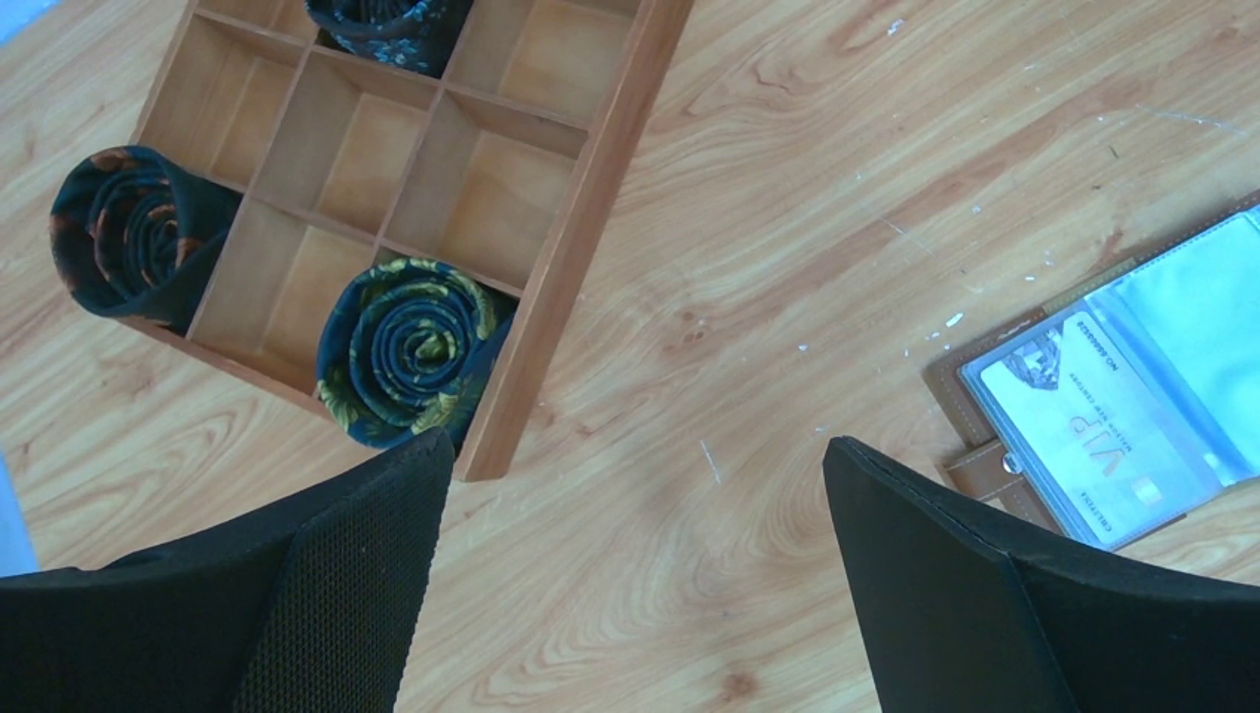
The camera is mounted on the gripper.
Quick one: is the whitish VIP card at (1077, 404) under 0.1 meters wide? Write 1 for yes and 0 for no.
1
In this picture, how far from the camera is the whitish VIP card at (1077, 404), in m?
0.271 meters
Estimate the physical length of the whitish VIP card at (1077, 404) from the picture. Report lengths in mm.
89 millimeters
